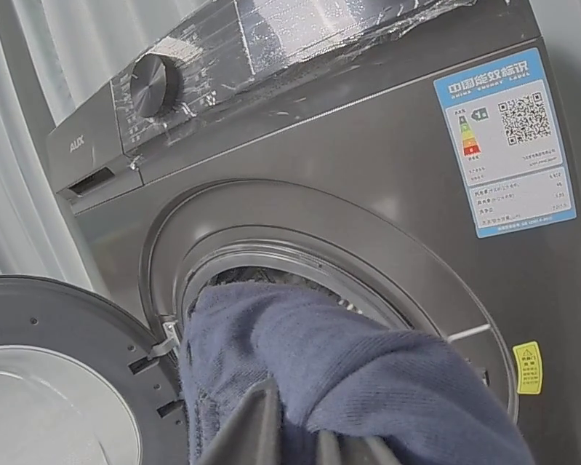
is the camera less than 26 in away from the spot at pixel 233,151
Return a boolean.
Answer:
true
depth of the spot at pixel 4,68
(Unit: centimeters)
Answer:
117.0 cm
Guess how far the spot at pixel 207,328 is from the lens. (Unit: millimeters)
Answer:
124 mm
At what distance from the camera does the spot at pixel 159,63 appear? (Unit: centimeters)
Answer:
29.7 cm
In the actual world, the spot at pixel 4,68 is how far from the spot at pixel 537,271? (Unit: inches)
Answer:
67.8 in
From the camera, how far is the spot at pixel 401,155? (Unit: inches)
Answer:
9.7 in
